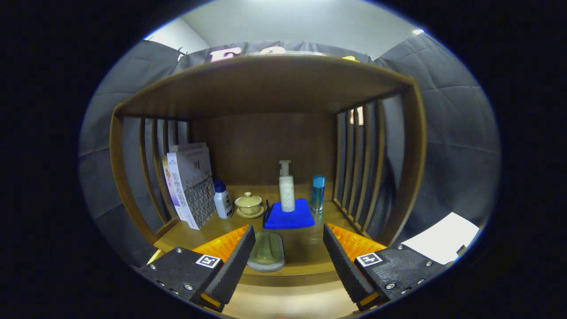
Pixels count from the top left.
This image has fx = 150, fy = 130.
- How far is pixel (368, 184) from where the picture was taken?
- The camera is 29.1 centimetres from pixel (368, 184).
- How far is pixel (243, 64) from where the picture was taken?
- The camera is 13.8 centimetres from pixel (243, 64).
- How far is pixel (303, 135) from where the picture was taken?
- The camera is 47.2 centimetres from pixel (303, 135).
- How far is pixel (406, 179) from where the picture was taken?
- The camera is 16.1 centimetres from pixel (406, 179).
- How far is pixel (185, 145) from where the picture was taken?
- The camera is 34.1 centimetres from pixel (185, 145).
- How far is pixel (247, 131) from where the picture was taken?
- The camera is 46.1 centimetres from pixel (247, 131).
